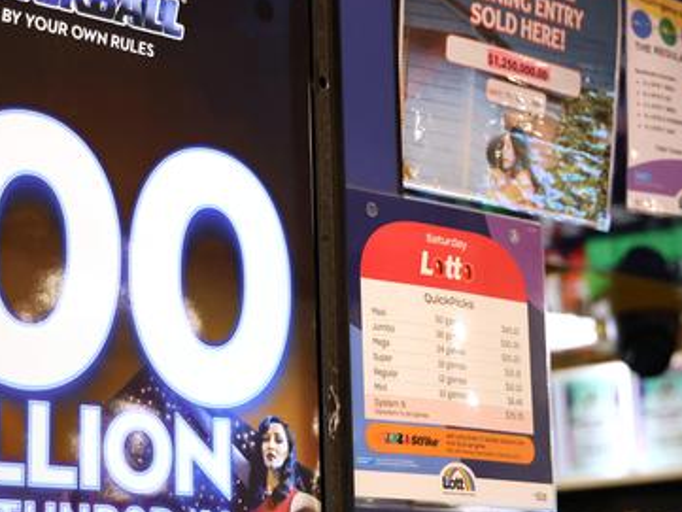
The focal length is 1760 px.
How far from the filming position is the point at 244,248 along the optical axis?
229cm

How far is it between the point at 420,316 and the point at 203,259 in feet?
1.36

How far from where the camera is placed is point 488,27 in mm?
2756

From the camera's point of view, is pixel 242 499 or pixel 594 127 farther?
pixel 594 127

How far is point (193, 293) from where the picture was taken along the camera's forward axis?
2215mm

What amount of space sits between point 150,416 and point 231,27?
1.82 ft

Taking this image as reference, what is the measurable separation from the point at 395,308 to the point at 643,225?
2.68m

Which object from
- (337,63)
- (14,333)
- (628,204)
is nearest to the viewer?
(14,333)

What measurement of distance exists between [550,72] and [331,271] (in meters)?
0.66

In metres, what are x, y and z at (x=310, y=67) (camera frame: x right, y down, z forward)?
(-0.04, -0.26, 2.45)

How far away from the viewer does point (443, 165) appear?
2636 mm

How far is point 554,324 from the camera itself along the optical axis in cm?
674

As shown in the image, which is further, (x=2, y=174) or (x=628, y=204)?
(x=628, y=204)

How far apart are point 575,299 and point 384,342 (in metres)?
3.80

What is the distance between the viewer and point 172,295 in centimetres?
220

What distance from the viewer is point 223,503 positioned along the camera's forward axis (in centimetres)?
220

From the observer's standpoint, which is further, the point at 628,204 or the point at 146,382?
the point at 628,204

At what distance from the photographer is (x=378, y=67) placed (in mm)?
2588

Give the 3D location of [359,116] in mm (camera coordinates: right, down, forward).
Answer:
(27, -202, 2537)

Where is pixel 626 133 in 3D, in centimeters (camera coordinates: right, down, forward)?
(49, -21, 305)

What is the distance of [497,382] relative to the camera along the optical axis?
2601 mm

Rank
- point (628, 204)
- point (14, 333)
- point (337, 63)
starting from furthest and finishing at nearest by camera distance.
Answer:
point (628, 204) → point (337, 63) → point (14, 333)

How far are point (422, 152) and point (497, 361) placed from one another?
0.33 meters
